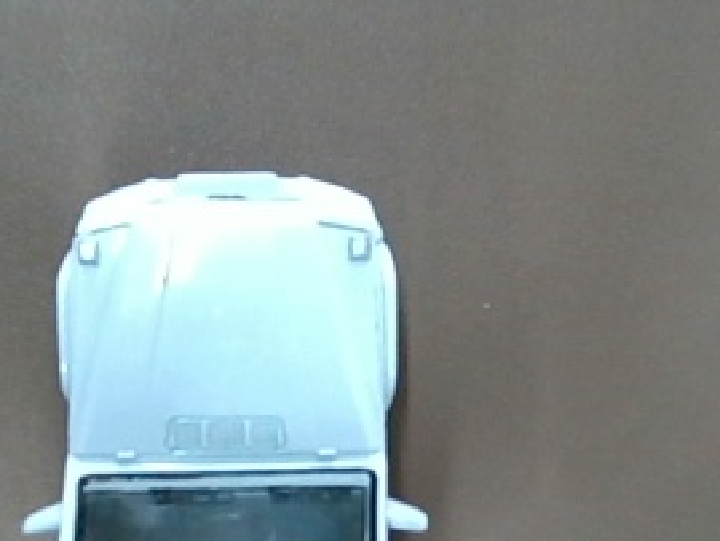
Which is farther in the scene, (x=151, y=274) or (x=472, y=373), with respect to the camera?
(x=472, y=373)

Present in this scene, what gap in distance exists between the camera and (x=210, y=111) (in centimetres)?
17.6

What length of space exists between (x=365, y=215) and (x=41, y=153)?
5.7 cm

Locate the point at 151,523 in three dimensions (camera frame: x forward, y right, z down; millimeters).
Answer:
(139, -29, 35)

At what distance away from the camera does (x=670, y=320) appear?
185 millimetres

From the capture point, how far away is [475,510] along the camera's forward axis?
0.184 metres

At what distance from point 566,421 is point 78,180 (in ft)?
0.310

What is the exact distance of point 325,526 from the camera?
14.2cm

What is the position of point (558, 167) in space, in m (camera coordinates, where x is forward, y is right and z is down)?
(0.182, 0.034, -0.017)

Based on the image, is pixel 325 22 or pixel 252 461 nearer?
pixel 252 461

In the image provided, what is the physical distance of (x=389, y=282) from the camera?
0.545ft

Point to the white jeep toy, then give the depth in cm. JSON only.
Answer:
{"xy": [226, 408], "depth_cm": 14.8}

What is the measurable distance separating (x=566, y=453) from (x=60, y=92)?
0.108 meters

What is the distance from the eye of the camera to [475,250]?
181mm

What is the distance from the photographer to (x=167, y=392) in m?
0.147

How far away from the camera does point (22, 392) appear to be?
176mm

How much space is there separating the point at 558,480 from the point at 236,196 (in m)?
0.077
